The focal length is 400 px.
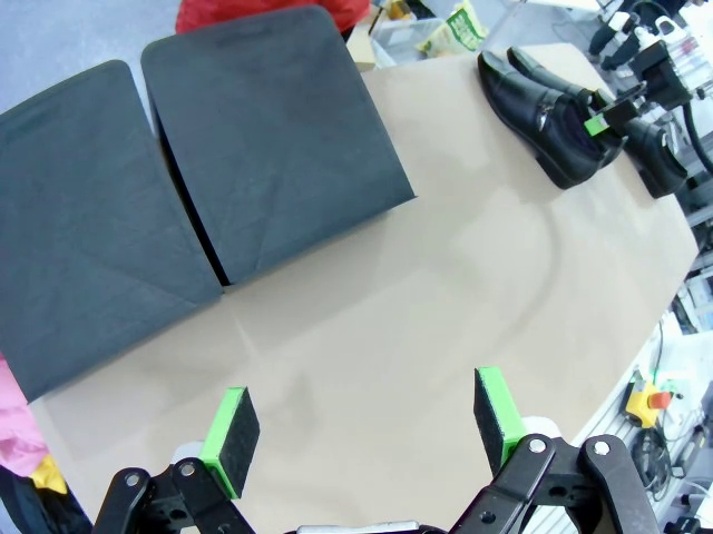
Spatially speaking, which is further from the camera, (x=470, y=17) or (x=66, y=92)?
(x=470, y=17)

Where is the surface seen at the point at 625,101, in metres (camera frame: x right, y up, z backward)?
(0.352, 0.227, -0.417)

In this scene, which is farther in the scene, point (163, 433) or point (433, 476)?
point (433, 476)

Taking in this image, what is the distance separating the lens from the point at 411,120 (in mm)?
530

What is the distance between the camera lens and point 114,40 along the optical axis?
140.3 cm

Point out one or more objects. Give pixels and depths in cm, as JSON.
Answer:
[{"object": "stand", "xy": [267, 145], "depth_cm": 35.9}, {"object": "red button", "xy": [664, 399], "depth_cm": 61.3}]

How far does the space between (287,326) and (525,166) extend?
0.435 m

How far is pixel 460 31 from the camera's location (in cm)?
162.3

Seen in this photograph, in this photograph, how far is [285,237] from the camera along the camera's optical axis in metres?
0.363

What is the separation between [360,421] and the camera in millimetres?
401

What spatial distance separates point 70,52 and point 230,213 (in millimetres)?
1836

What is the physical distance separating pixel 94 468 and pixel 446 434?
14.88 inches

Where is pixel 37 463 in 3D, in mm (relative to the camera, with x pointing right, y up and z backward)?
(-605, -358, -523)

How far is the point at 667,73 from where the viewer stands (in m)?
0.363

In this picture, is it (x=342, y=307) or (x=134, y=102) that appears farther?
(x=342, y=307)

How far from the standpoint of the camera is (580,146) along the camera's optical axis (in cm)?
53.2

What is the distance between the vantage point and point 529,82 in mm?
559

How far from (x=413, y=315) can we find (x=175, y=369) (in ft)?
0.860
